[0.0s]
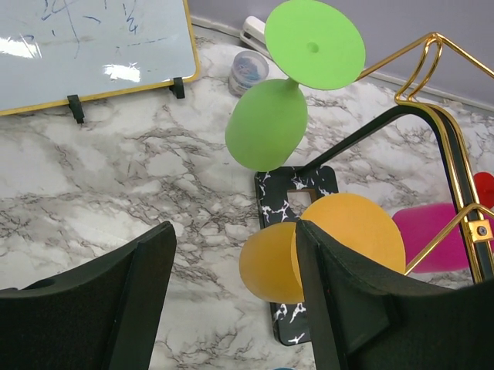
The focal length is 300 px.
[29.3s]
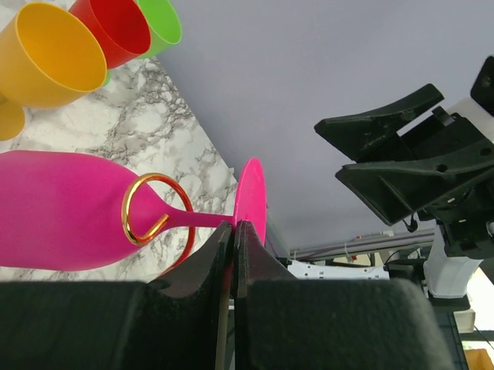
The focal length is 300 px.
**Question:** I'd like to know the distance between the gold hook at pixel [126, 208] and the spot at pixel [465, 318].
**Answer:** 285.6 centimeters

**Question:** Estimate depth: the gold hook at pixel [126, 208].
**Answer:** 16.2 centimeters

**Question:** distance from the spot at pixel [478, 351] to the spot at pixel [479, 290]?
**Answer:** 51.5 centimeters

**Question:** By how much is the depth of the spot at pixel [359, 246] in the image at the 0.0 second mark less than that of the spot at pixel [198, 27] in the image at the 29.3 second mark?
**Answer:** 44.2 centimeters

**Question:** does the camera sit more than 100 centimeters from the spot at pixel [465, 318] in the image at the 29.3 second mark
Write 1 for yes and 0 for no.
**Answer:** 1

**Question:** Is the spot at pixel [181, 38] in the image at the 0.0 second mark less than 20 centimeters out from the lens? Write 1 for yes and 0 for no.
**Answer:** 0

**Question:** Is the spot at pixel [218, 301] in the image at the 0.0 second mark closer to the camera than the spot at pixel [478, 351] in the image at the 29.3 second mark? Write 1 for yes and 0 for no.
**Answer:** 1

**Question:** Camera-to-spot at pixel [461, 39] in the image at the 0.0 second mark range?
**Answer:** 55.6 centimeters

